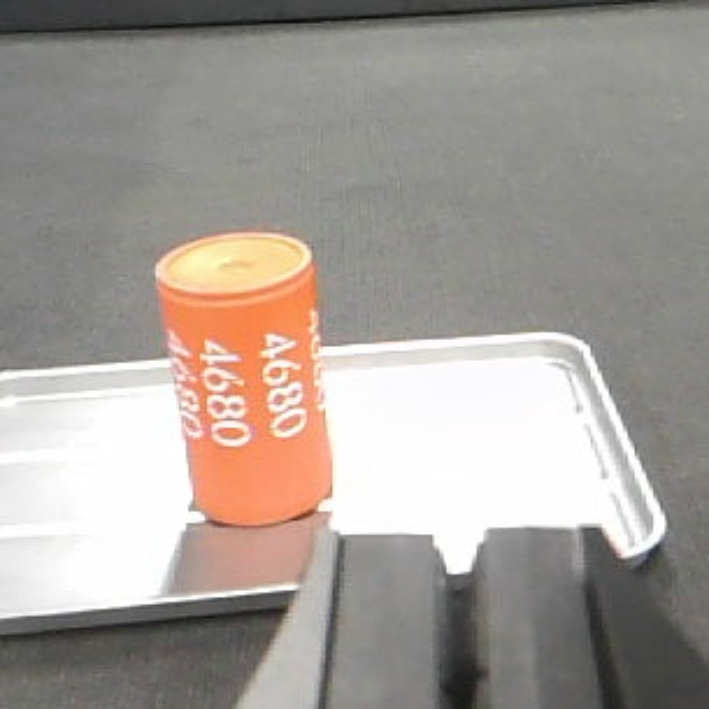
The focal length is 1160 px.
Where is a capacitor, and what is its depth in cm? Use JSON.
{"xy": [242, 380], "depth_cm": 33.8}
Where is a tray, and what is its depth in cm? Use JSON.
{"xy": [54, 517], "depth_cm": 36.5}
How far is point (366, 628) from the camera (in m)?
0.097
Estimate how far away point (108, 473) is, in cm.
38.7
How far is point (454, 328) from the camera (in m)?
0.488
